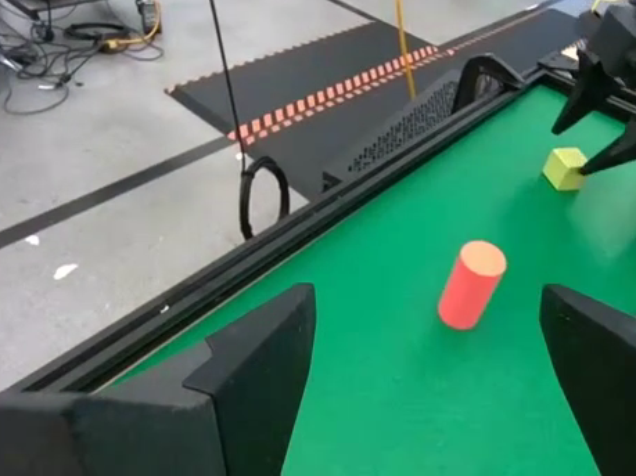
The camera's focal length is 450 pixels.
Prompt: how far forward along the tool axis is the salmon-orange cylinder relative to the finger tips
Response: 15.8cm

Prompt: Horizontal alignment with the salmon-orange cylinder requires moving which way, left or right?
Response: Right

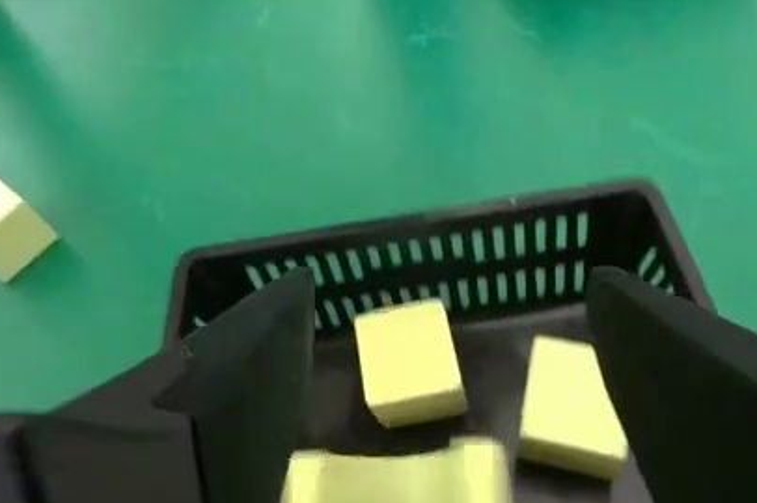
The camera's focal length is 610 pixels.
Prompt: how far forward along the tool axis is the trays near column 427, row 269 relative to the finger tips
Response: 8.4cm

